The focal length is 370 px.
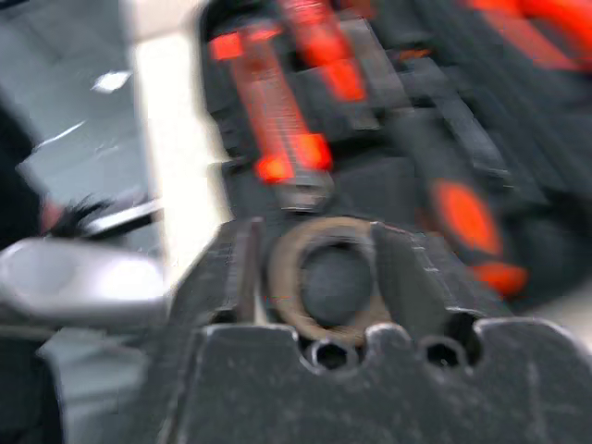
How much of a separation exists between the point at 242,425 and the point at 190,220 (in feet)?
0.514

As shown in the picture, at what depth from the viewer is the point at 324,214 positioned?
0.169 m

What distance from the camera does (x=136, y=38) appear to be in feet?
0.914

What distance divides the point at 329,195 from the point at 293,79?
0.079 metres

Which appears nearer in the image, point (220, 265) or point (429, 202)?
point (220, 265)

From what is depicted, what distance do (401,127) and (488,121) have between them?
4.0 centimetres

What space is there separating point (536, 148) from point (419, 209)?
0.055 meters

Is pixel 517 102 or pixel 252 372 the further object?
pixel 517 102

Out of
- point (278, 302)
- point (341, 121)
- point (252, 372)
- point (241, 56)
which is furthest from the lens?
point (241, 56)

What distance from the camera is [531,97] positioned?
0.169 metres

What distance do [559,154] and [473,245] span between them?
5.5cm

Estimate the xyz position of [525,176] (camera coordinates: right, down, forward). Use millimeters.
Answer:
(99, -19, 154)

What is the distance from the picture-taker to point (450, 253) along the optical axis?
0.079 metres

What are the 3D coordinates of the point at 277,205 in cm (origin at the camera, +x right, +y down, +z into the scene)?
(-0.7, -0.7, 17.6)

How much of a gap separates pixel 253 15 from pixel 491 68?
0.154 meters

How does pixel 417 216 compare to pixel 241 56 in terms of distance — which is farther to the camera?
pixel 241 56

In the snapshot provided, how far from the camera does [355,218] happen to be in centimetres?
16.1

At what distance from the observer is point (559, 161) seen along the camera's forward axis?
5.97 inches

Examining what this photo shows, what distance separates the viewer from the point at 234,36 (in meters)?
0.239

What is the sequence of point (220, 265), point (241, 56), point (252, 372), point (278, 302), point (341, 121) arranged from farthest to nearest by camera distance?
point (241, 56) > point (341, 121) > point (278, 302) > point (220, 265) > point (252, 372)

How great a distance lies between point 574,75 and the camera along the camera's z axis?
0.176 m

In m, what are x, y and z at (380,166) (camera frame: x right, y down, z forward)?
(0.043, -0.026, 0.176)

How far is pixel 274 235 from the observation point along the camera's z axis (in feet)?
0.554
